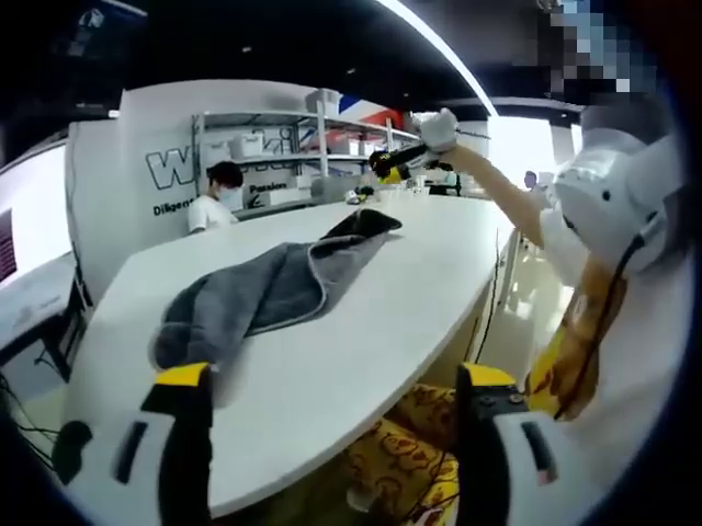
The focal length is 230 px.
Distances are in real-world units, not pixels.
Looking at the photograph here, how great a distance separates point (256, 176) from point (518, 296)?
3.90 m

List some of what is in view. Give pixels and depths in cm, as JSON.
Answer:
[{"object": "white oval desk", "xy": [361, 329], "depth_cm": 27.7}, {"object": "grey terry towel", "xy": [263, 290], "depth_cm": 35.0}]

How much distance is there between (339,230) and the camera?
0.57 meters

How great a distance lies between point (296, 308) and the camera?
314 mm

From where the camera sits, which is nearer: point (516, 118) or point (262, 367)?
point (262, 367)

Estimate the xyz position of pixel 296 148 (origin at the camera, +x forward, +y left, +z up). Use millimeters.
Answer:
(3875, 922, 2154)

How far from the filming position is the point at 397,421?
40.4 centimetres

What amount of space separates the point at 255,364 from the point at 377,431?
299 mm

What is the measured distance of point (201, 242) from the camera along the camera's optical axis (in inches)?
32.19

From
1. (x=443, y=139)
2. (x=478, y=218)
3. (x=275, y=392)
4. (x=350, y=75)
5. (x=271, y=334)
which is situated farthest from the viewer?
(x=350, y=75)

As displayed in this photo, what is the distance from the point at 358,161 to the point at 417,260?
4.29 meters

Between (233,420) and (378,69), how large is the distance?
5148mm

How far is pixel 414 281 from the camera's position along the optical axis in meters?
0.39

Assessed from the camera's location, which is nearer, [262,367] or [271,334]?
[262,367]

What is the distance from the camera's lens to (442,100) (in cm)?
471.4

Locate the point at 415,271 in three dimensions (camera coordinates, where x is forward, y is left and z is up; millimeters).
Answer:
(432, -133, -14)

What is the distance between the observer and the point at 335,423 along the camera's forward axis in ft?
0.51

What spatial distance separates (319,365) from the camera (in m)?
0.22
